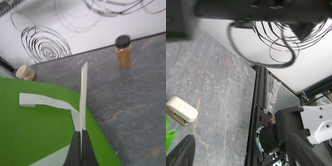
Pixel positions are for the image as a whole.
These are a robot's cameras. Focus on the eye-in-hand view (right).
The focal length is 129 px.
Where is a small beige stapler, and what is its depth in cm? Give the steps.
Position in the image: (181, 110)
Opposite edges: (167, 101), (193, 121)
Apparent size = √((193 − 167)² + (121 − 101)²) = 33 px
Actual size ≈ 6.4 cm
Distance from the camera = focal length × actual size / apparent size = 129 × 6.4 / 33 = 25.0 cm
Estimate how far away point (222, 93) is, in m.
0.38
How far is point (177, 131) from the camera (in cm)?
26.3
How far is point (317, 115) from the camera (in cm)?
27.3
